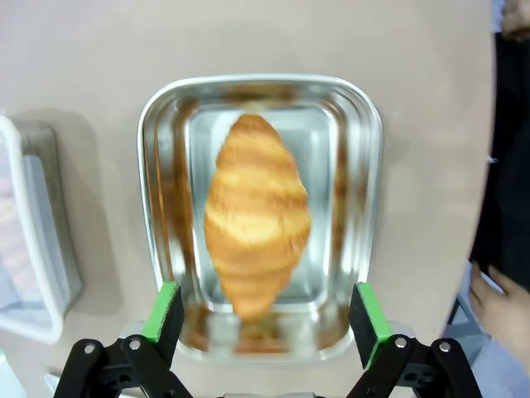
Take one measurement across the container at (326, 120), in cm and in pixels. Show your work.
Physical span ≈ 12.7 cm
Edges: (145, 217), (373, 217)
Span in the image = 373 - 145 = 228 px
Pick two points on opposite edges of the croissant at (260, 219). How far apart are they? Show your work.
Physical span ≈ 6.4 cm
Edges: (206, 206), (309, 232)
Span in the image = sqrt((309 - 206)^2 + (232 - 206)^2) = 106 px
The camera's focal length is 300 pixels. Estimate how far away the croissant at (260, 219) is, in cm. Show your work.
Distance = focal length * physical span / span in the image = 300 * 6.4 / 106 = 18.1 cm
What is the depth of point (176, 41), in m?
0.180
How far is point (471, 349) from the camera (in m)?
0.844
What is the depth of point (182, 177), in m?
0.197
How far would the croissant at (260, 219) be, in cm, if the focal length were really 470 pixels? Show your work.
Distance = focal length * physical span / span in the image = 470 * 6.4 / 106 = 28.4 cm
